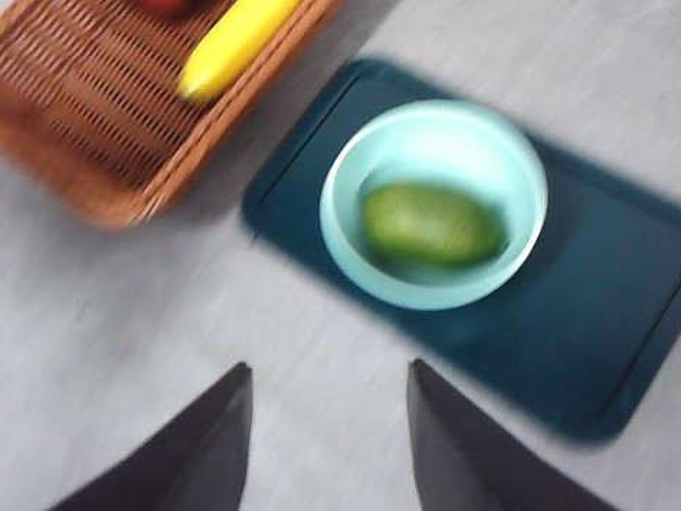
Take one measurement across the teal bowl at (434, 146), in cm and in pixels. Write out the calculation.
True size: about 11.9 cm
Opposite edges: (339, 157), (528, 251)
Size in pixels = sqrt((528 - 339)^2 + (251 - 157)^2) = 211 px
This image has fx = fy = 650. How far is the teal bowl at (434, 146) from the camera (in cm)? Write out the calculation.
Depth = focal length * true size / size in pixels = 650 * 11.9 / 211 = 36.7 cm
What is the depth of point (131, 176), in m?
0.451
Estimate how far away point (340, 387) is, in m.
0.388
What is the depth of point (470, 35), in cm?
46.3
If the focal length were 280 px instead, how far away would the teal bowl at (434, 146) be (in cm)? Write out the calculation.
Depth = focal length * true size / size in pixels = 280 * 11.9 / 211 = 15.8 cm
